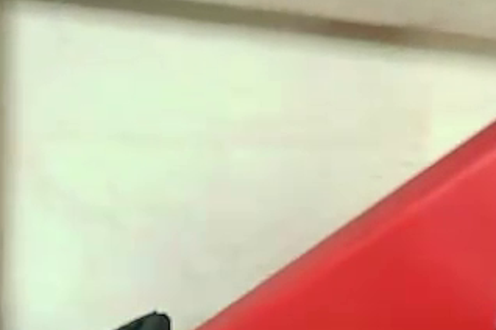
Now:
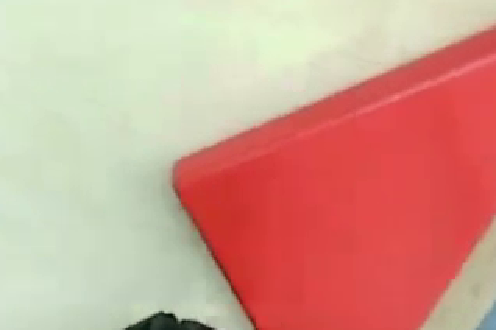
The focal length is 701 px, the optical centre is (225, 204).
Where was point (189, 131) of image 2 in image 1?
[307, 238]
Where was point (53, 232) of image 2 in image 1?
out of view
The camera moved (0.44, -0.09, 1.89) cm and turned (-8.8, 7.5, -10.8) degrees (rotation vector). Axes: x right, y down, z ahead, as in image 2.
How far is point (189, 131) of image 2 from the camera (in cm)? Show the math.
Same point in image 1: (307, 238)
Lens distortion: small
Without the rotation = (307, 238) rotated by (8.8, -7.5, 10.8) degrees = (218, 137)
Shift in x = 218 - 189 = 29 px
Pixels from centre = 218 - 225 = -7 px
Depth = (focal length * move right - pixels from centre * move ahead) / shift = (701 * 0.44 - (-7) * 1.89) / 29 = (308.44 - (-13.23)) / 29 = 321.67 / 29 = 11.1 cm
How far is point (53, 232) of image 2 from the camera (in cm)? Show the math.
Same point in image 1: out of view, so can't triangulate
Depth ≈ 12.1 cm
